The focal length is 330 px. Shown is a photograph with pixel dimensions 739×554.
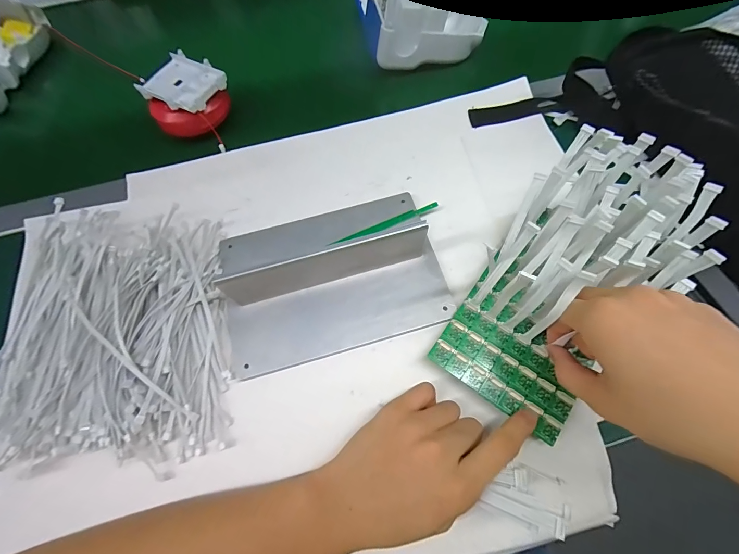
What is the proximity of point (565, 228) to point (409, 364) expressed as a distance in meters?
0.164

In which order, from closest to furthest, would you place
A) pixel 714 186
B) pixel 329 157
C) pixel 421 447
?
pixel 421 447 → pixel 714 186 → pixel 329 157

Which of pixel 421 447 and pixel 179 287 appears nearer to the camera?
pixel 421 447

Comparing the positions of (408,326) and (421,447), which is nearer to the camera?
(421,447)

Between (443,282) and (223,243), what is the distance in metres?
0.220

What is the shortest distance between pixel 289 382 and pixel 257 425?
4.2cm

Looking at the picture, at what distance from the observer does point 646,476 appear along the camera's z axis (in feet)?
2.266

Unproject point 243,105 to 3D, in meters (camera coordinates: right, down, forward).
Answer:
(-0.307, -0.418, 0.799)

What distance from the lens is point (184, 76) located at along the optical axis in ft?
1.225

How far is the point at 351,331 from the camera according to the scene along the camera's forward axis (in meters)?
0.287

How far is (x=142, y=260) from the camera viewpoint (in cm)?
30.5

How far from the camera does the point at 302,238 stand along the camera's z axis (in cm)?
33.2

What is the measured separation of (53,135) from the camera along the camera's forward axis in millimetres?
542

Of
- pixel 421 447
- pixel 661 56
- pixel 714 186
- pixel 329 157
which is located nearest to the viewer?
pixel 421 447

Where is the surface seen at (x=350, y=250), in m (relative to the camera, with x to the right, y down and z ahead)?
(-0.016, -0.022, 0.274)

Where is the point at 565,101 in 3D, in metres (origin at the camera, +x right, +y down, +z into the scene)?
(0.228, -0.204, 0.381)

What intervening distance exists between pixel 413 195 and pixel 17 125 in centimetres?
57.5

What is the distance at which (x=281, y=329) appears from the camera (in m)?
0.293

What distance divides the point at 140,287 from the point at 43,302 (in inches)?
3.07

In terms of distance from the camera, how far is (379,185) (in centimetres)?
36.0

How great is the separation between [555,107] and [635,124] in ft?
0.275

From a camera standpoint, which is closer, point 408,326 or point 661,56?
point 408,326

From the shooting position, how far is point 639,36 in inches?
12.82
